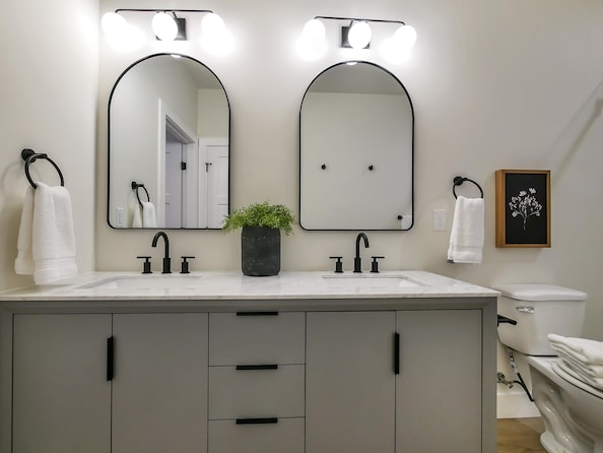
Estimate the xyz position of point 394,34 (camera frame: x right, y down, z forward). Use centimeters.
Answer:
(49, -101, 172)

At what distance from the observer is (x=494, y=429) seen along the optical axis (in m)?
1.19

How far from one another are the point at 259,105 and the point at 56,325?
1284 mm

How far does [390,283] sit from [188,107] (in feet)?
4.33

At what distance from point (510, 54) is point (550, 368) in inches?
62.1

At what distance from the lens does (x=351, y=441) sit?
45.4 inches

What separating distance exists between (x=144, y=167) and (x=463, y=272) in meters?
1.75

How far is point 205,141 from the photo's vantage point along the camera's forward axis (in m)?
1.62

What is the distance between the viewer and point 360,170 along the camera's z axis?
1684 mm

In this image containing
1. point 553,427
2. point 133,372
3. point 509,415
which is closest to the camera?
point 133,372

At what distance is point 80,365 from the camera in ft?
3.49

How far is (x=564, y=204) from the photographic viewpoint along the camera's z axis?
71.1 inches

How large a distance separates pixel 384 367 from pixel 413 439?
28cm

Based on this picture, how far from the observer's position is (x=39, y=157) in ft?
3.73

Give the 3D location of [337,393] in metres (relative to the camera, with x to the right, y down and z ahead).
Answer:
(0.13, 0.59, 1.15)

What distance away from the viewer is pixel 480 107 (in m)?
1.77

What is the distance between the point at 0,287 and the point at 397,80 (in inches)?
75.3

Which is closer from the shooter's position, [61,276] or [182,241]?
[61,276]

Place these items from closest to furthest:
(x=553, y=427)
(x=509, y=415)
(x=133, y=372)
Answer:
(x=133, y=372) < (x=553, y=427) < (x=509, y=415)

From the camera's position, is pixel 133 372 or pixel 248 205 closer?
pixel 133 372

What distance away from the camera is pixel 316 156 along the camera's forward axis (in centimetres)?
167

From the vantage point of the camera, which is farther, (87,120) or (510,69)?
(510,69)

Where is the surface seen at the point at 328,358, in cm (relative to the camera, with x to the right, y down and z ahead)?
(9, 47, 115)
